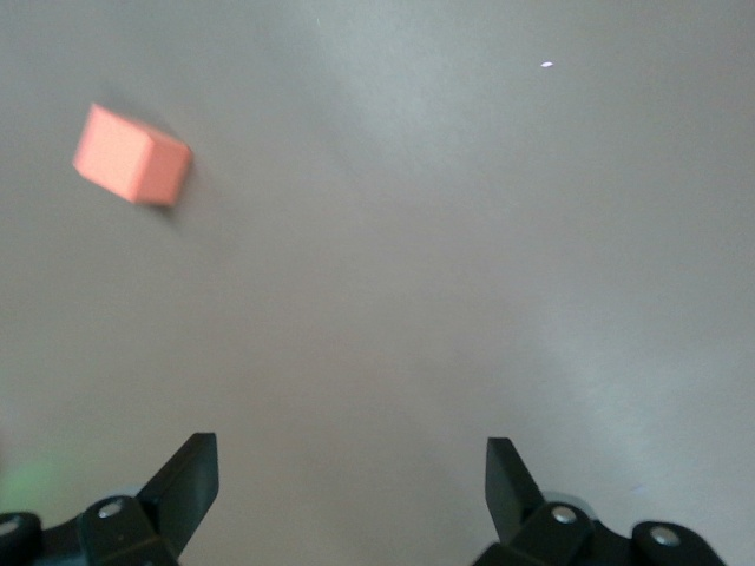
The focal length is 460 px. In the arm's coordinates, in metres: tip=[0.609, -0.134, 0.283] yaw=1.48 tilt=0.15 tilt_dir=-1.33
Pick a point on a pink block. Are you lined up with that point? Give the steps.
Pink block: at (124, 156)
Where the gripper would land: (411, 311)
Gap right in the image: about -0.247 m
Gap up in the image: about 0.148 m
Image right, in the arm's axes = (cos(yaw), sin(yaw)) = (cos(1.48), sin(1.48)) = (0.091, 0.996)
Image up, in the arm's axes = (-sin(yaw), cos(yaw)) = (-0.996, 0.091)
Move = gap right * image right + gap up * image up = -0.247 * (0.091, 0.996) + 0.148 * (-0.996, 0.091) = (-0.170, -0.233) m
Target = tip + move = (0.609, -0.134) + (-0.170, -0.233) = (0.439, -0.367) m
Distance to move = sqrt((-0.170)^2 + (-0.233)^2) = 0.288 m
Lined up (within 0.02 m)? 0.288 >= 0.02, so no
